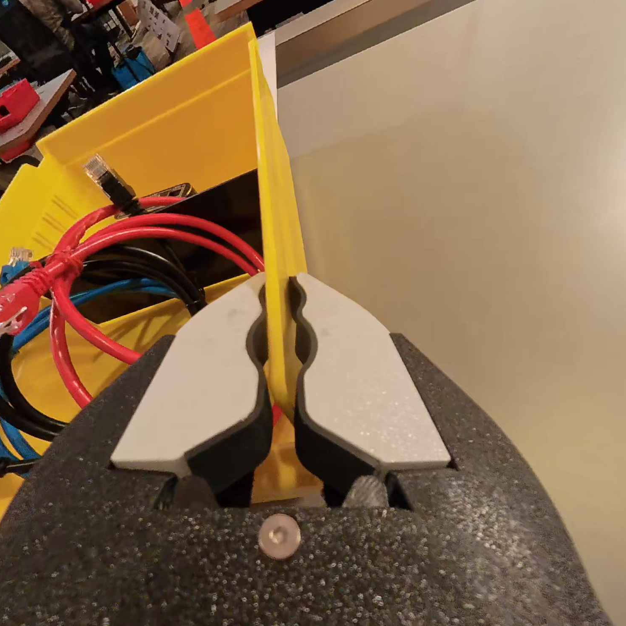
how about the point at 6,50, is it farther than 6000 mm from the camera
no
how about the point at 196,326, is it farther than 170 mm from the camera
no
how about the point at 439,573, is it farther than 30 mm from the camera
yes
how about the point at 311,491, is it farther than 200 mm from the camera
no
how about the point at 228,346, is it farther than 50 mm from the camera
yes
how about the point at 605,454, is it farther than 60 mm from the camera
yes
